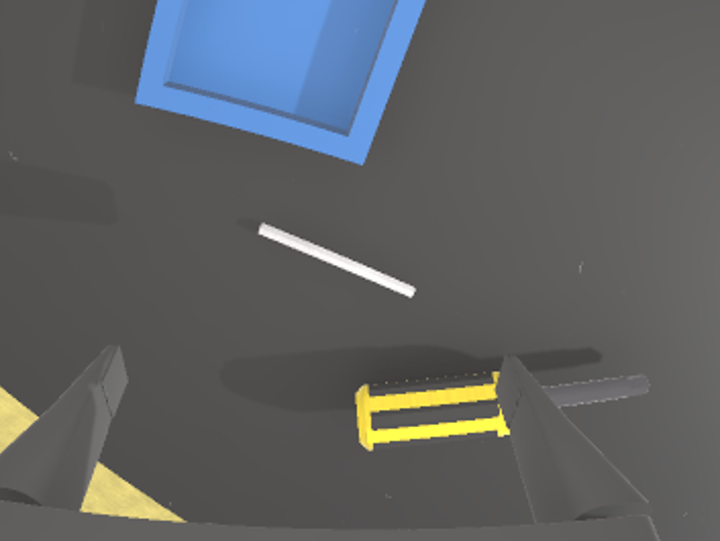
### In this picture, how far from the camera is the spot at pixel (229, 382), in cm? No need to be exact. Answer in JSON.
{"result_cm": 22}

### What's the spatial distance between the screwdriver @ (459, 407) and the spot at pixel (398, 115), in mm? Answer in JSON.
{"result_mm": 106}

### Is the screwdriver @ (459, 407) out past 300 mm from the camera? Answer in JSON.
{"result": false}

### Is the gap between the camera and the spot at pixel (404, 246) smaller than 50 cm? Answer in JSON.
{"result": true}

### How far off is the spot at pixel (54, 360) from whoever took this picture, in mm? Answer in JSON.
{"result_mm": 208}

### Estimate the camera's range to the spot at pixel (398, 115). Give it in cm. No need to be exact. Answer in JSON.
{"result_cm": 17}

